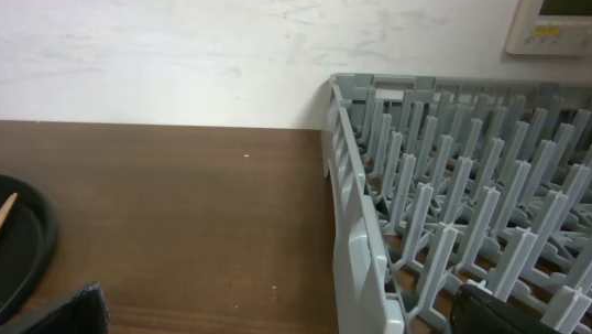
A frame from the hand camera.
### quick q: the spot at pixel 550,197 farther from cam than the spot at pixel 585,17?
No.

### quick q: the spot at pixel 418,209 farther from cam than the spot at pixel 583,126?
No.

### quick q: the spot at pixel 186,89 farther from cam than the spot at pixel 347,268?
Yes.

### depth from camera for the spot at pixel 545,21
Report lengths in cm.
The camera is 53.8 cm from the spot at pixel 545,21.

